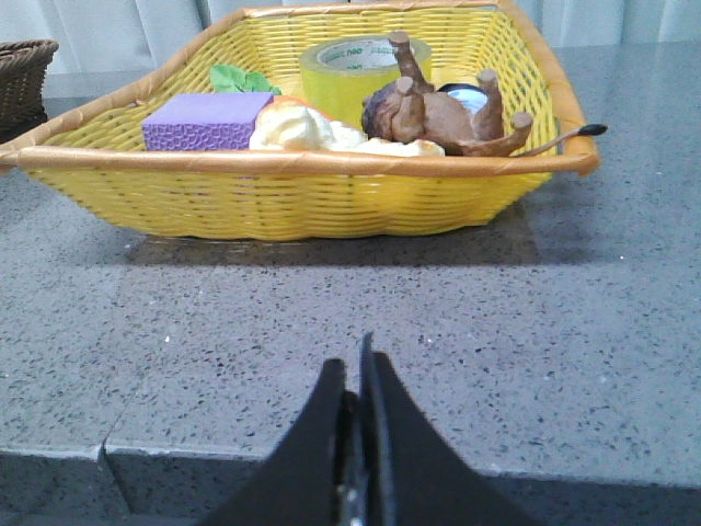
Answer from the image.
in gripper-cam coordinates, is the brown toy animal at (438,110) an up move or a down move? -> Up
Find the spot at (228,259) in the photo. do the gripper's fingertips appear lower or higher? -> Lower
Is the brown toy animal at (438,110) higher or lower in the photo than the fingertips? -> Higher
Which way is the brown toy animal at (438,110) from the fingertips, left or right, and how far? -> Right 4 centimetres
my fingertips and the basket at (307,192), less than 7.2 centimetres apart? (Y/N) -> N
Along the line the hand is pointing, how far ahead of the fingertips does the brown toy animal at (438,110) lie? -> 19 centimetres
